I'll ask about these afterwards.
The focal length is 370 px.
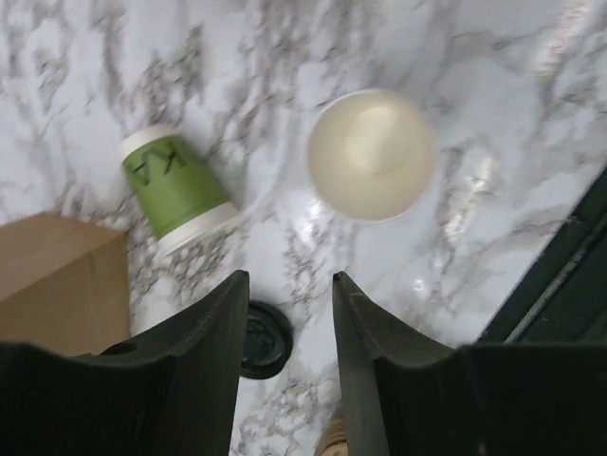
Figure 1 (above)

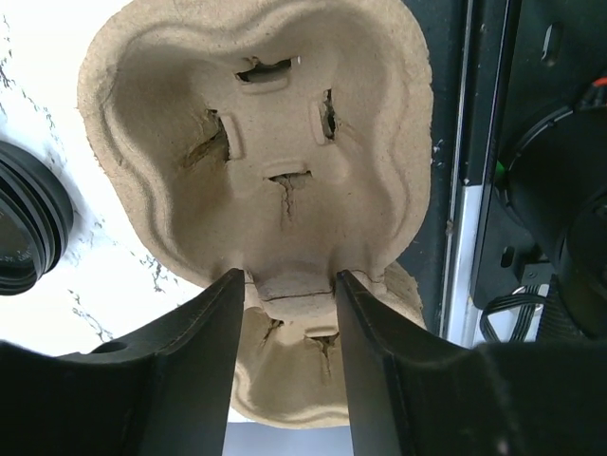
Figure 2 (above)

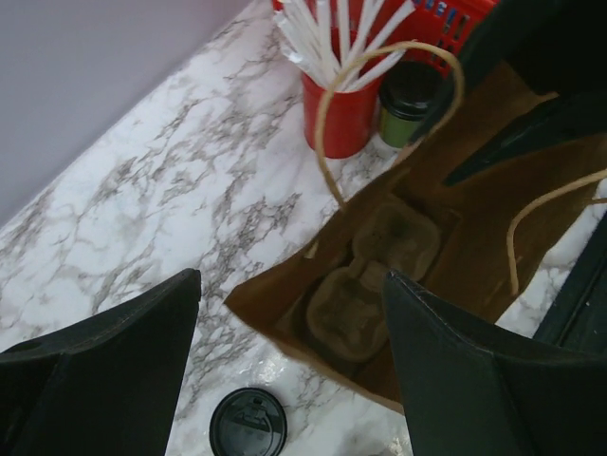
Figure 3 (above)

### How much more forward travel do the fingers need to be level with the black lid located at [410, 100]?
361mm.

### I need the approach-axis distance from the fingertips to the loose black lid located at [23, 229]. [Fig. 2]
36mm.

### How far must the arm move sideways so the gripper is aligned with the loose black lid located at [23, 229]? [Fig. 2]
132mm left.

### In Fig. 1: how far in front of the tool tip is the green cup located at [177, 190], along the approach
162mm.

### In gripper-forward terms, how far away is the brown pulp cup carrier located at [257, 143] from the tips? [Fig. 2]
48mm.

